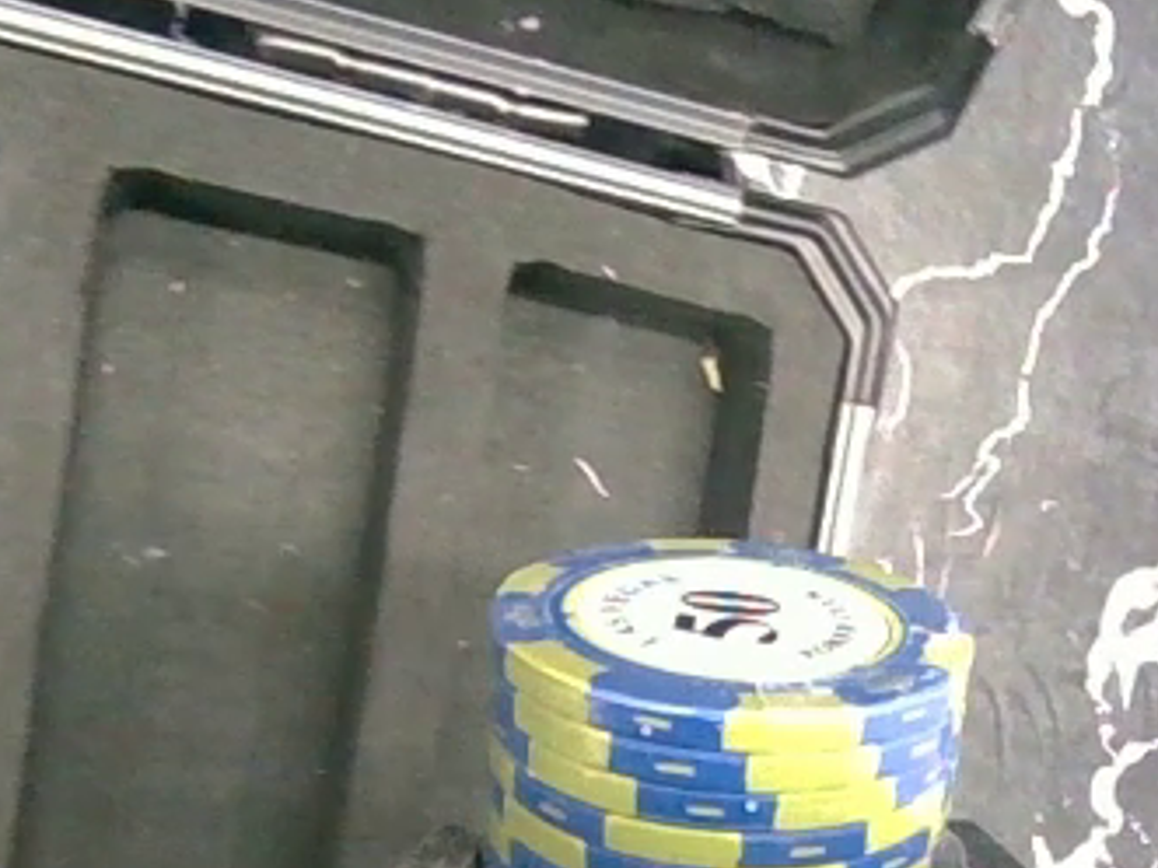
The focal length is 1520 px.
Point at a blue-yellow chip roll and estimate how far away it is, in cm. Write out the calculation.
Location: (687, 642)
Opposite edges: (498, 645), (970, 645)
Span in pixels = 970 - 498 = 472 px
True span: about 3.9 cm
Depth = focal length * true span / span in pixels = 1520 * 3.9 / 472 = 12.6 cm
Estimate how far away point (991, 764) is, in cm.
29.9
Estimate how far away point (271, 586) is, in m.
0.217
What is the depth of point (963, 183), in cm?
28.2
